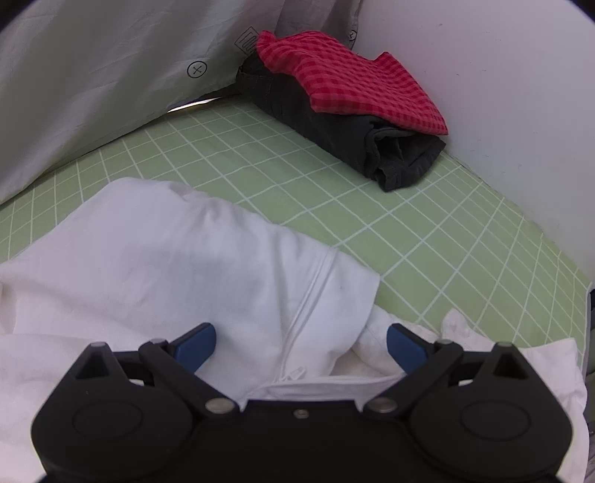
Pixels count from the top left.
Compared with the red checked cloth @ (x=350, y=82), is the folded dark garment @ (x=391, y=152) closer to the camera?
No.

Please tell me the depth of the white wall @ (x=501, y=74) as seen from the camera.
The white wall @ (x=501, y=74) sits about 26.4 centimetres away.

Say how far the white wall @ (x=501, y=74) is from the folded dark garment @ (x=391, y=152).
Roughly 24.5 centimetres.

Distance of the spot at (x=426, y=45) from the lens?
Looks like 32.6 centimetres.

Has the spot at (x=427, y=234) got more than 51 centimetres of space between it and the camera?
No.

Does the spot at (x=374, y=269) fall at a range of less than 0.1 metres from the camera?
No.

